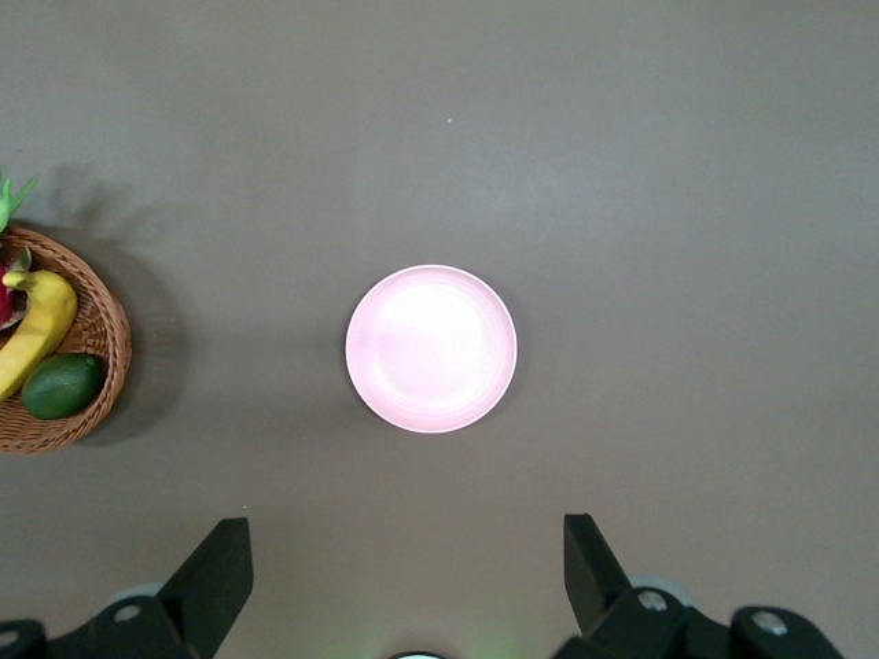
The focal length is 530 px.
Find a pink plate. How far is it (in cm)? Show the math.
Position in the image: (431, 332)
Opposite edges: (346, 348), (515, 348)
Apparent size = 515 − 346 = 169 px
Actual size ≈ 19.5 cm
Distance from the camera = focal length × actual size / apparent size = 530 × 19.5 / 169 = 61.2 cm
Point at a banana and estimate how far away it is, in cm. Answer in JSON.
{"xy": [50, 315], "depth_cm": 55.5}
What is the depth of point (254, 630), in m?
0.682
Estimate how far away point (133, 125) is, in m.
0.587
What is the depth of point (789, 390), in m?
0.652
